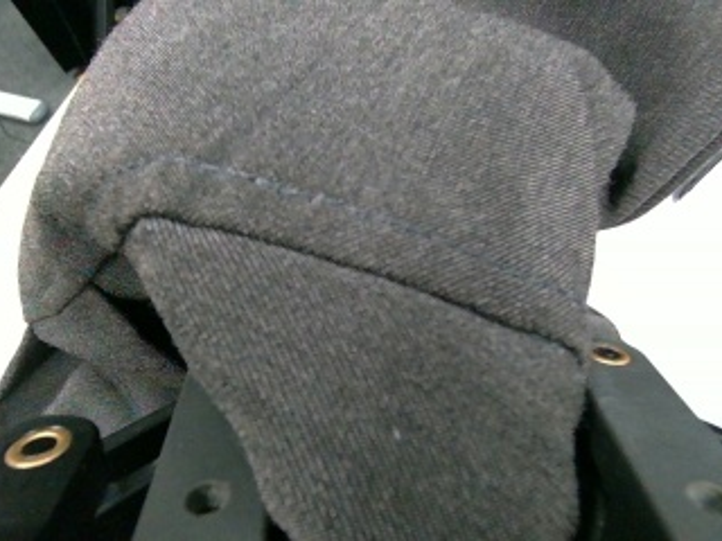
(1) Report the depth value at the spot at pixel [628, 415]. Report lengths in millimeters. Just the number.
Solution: 69
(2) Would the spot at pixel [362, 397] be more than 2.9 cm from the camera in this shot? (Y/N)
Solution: Y
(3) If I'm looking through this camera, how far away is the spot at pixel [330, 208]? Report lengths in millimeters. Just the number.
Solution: 61
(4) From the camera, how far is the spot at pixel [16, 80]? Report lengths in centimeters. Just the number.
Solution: 146.5
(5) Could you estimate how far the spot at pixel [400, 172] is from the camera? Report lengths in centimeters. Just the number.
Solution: 6.5
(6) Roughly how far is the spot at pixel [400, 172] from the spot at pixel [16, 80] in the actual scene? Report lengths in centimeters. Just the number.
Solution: 184.0
